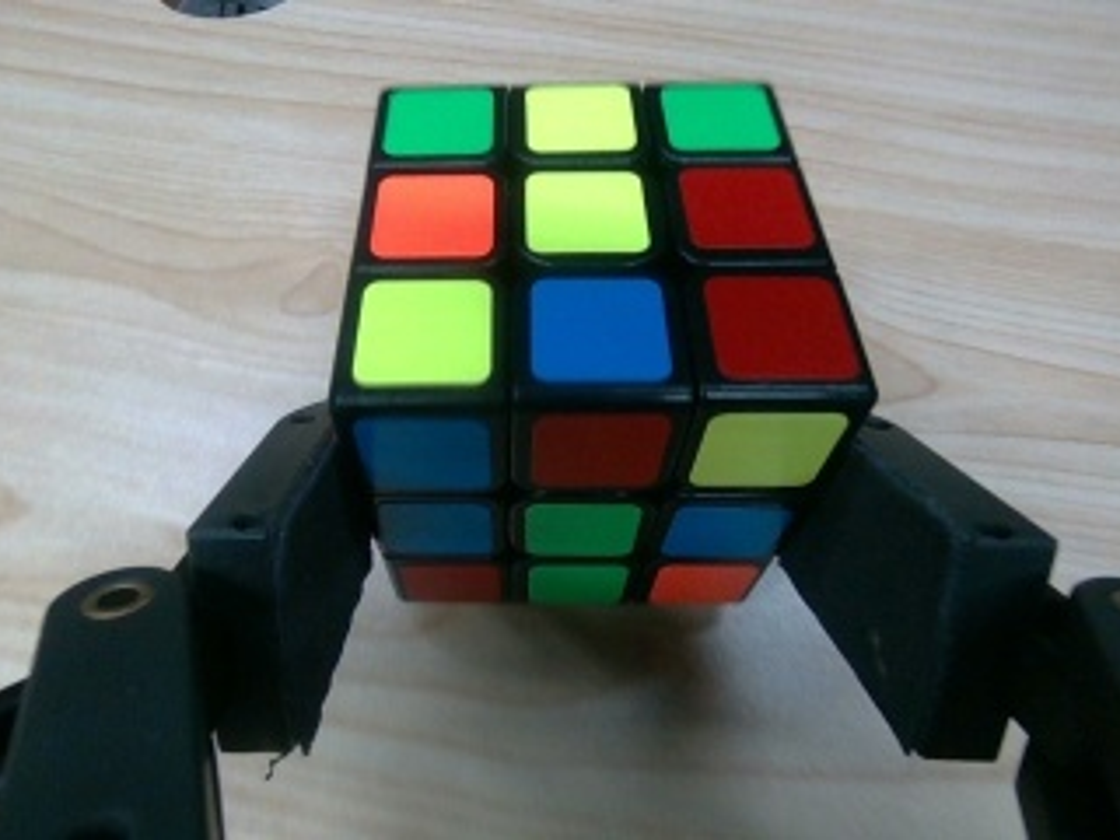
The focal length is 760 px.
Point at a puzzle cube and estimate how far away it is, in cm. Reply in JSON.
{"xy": [600, 334], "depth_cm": 7.2}
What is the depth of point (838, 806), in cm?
11.3
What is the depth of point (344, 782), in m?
0.117
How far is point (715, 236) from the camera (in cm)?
7.7
